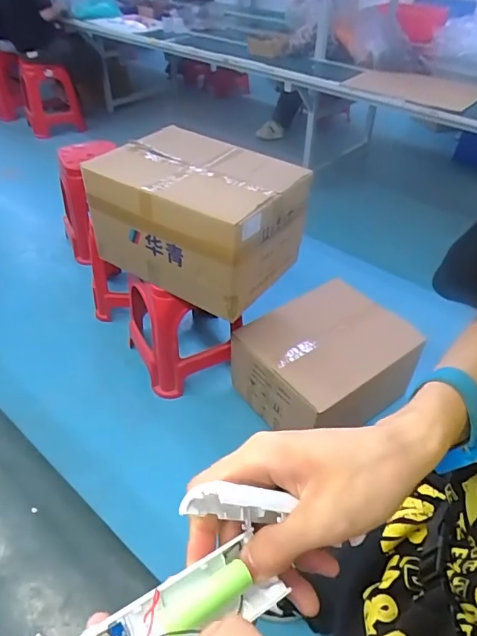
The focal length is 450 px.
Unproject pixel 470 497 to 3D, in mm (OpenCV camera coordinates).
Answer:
(159, 123, 309)

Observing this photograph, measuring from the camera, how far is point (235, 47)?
227.7 cm

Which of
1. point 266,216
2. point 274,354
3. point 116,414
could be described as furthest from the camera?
point 116,414

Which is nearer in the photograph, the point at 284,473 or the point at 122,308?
the point at 284,473

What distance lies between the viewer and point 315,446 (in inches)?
9.32

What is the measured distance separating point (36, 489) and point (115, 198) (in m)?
0.81

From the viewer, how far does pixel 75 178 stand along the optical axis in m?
1.83

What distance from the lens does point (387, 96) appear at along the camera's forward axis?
1864mm

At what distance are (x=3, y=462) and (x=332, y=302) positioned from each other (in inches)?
41.70

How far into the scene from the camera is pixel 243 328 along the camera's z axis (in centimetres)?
137.1

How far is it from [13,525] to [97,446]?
88.4 cm

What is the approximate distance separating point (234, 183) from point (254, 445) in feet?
3.36

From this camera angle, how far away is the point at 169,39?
2.29 m

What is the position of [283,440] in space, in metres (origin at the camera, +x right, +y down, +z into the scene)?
(0.024, 0.065, 0.238)

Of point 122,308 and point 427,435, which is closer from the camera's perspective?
point 427,435

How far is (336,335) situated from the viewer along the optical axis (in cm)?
139.9

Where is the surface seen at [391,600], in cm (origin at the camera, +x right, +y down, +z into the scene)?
(12.3, 22.7, 36.3)

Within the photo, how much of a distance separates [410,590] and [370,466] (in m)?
0.20

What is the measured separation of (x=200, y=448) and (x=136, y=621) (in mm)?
1296

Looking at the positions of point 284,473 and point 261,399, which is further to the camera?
point 261,399

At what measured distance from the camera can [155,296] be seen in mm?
1308

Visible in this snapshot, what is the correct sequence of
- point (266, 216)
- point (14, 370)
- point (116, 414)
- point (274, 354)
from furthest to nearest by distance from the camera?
point (14, 370)
point (116, 414)
point (274, 354)
point (266, 216)

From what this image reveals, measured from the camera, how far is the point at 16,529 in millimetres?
530
